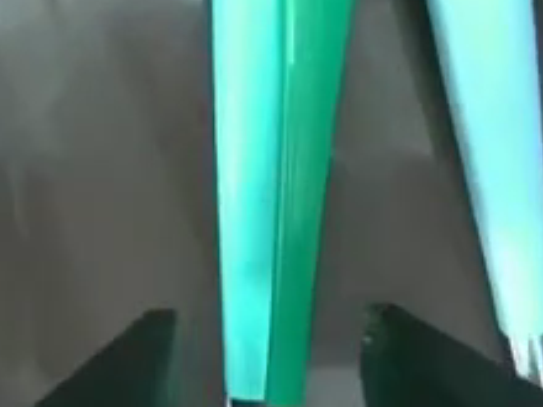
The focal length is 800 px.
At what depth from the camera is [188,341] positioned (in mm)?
135

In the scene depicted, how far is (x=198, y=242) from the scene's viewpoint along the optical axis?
13.2cm

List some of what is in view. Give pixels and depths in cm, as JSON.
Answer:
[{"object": "green-handled spoon", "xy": [322, 45], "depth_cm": 10.6}, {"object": "pale-handled utensil", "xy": [484, 43], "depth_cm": 12.3}]

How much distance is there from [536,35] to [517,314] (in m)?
0.046

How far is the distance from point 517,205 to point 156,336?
0.065 meters

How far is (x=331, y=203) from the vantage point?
0.134 metres

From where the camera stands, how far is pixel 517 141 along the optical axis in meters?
0.127

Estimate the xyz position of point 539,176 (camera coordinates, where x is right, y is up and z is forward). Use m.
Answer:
(0.042, 0.004, 0.130)

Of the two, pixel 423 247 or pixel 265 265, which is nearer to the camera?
pixel 265 265

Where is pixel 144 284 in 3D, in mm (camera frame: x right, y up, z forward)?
(-21, -14, 132)

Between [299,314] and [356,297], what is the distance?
2.9 centimetres

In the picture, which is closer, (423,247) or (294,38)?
(294,38)

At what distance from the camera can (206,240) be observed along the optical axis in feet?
0.435

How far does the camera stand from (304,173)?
10.7cm

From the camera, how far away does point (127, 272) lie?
13.1cm

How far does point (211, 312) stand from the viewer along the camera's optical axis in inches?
5.30

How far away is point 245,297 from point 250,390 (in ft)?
0.043

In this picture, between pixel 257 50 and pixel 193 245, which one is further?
pixel 193 245
